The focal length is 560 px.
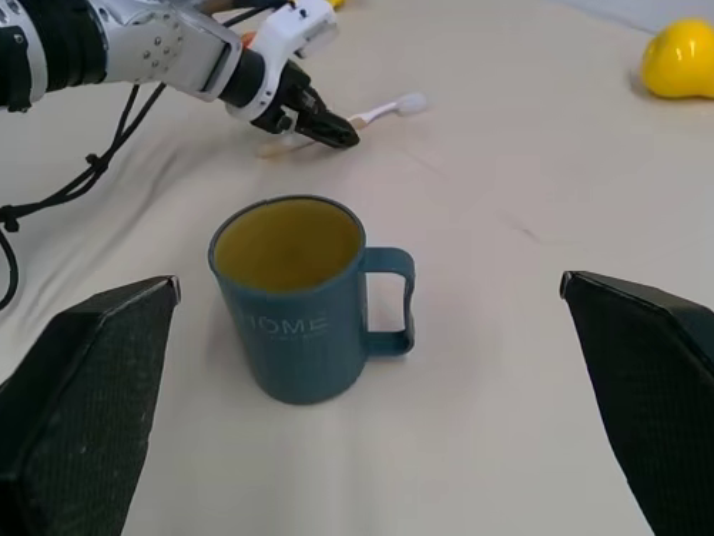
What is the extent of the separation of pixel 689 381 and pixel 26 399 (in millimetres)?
78

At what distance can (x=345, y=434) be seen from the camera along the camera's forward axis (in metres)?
0.311

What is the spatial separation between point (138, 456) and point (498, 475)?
247mm

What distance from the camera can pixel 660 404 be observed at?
0.245 ft

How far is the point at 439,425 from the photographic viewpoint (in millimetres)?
315

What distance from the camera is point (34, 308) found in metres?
0.383

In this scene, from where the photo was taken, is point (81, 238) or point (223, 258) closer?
point (223, 258)

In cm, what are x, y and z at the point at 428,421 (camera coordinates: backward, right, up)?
(-31.7, 3.9, -8.5)

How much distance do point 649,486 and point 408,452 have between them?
237mm

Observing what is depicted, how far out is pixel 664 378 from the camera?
2.91 inches

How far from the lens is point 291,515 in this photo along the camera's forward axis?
10.98 inches

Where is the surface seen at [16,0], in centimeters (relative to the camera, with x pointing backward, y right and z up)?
(-29.8, -18.9, 14.8)

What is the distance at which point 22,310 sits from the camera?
38.3cm

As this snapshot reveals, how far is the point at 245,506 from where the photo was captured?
0.927 feet

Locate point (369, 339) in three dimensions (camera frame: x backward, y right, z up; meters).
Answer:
(-0.335, 0.007, -0.042)

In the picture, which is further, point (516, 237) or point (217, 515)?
point (516, 237)

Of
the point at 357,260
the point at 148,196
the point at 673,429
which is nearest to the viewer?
the point at 673,429

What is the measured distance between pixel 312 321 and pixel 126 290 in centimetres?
17.6

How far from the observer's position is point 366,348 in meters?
0.325

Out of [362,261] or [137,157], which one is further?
[137,157]

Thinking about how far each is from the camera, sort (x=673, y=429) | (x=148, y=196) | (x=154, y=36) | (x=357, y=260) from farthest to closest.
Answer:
(x=148, y=196), (x=154, y=36), (x=357, y=260), (x=673, y=429)

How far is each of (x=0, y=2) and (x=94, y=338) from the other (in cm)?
31.0

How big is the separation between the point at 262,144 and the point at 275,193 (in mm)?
81
